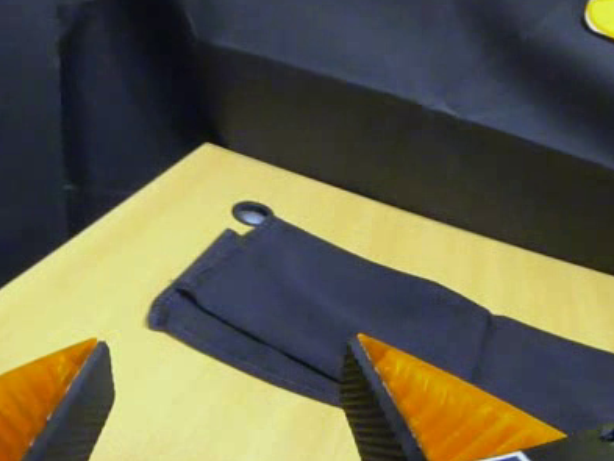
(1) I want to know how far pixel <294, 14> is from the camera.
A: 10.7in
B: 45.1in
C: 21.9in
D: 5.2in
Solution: C
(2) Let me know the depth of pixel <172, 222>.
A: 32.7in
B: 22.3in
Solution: B
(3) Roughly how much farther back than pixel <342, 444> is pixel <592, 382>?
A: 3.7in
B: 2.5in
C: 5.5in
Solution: A
